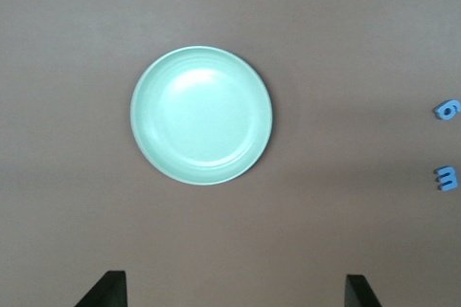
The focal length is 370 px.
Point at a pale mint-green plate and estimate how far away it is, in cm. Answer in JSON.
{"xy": [200, 102], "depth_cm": 54.6}
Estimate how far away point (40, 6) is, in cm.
51.7
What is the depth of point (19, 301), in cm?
62.5
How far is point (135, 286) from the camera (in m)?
0.618
